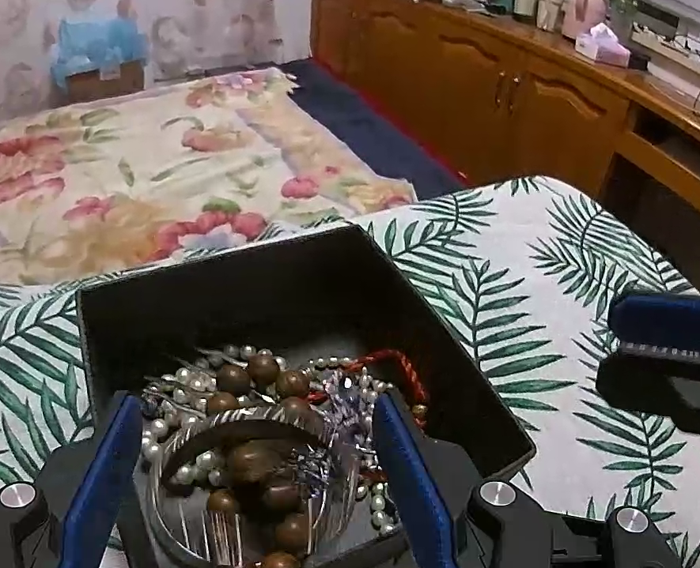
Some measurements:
Q: Report the depth difference of the point at (493,121) with respect to the point at (368,269). Answer in centimetres. Leave out the unit.
A: 121.1
Q: How far does the camera sit from the point at (637,449) (centimetres)? Leave out the unit.
A: 21.6
Q: Work out how far the point at (368,269) is from the point at (241,229). Answer in centimetres. Leave out the unit.
A: 56.3
Q: Give me the range from the camera to the point at (474,91). Answer in centimetres. Leave out the unit.
A: 144.6
Q: Find the depth of the point at (107,148). Answer in centimetres. Leave out the unit.
A: 93.1
Q: i need the depth for the point at (241,229)
Answer in centimetres. Leave out the unit.
A: 74.4
Q: Distance from camera to the point at (630,174): does it exceed 300 cm? Yes or no?
A: No
Q: Give an estimate of the distance between the point at (637,449) and the point at (630,174). Answer in centimetres. Leave out the unit.
A: 128.7
